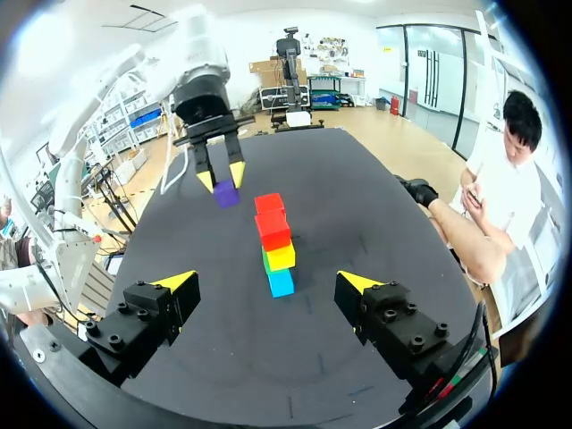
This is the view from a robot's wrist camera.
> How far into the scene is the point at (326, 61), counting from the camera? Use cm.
Roughly 328.1 centimeters.
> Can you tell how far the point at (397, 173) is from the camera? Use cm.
The camera is 175.4 centimeters from the point at (397, 173).
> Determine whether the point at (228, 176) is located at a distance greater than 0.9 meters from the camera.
No
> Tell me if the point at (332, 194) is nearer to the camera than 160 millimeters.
No
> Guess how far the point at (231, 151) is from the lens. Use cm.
The point at (231, 151) sits about 26.5 centimeters away.
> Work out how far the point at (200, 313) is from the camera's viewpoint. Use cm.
About 23.4 centimeters.
